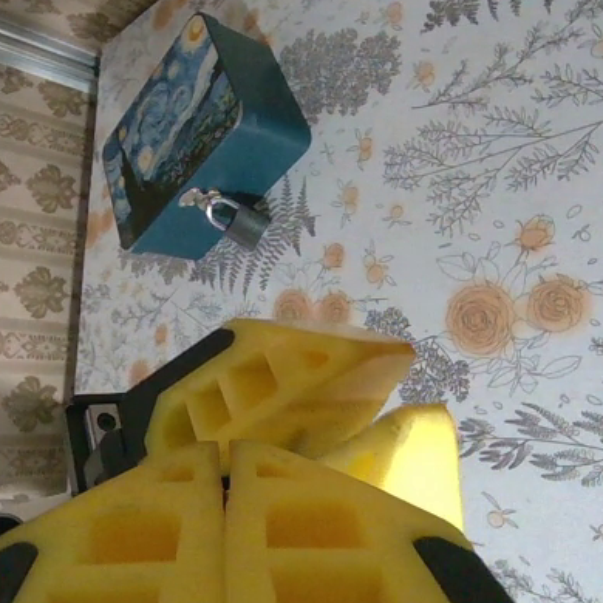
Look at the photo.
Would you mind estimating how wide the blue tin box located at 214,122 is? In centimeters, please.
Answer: 20 centimeters.
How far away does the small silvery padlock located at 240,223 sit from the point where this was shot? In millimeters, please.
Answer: 478 millimeters.
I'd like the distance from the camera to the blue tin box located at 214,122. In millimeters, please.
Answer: 441 millimeters.
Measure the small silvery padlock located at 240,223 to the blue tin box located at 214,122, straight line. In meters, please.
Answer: 0.08 meters.
